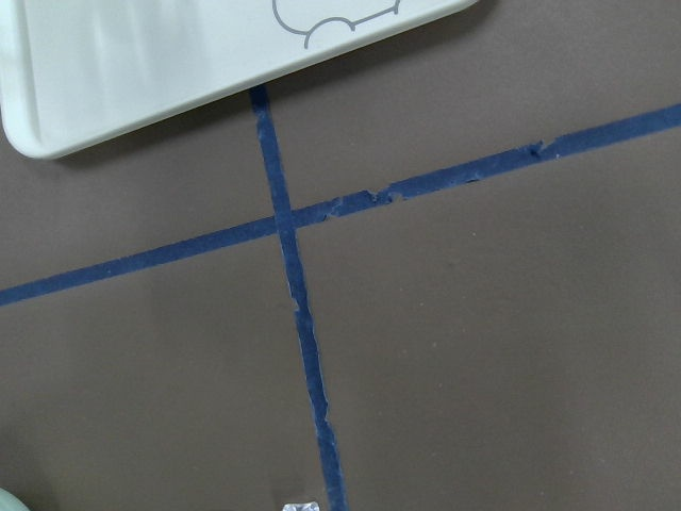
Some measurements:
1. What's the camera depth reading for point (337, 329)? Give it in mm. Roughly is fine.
251mm.
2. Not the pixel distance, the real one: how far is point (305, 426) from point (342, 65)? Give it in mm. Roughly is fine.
189mm.
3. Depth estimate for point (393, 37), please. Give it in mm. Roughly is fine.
254mm.
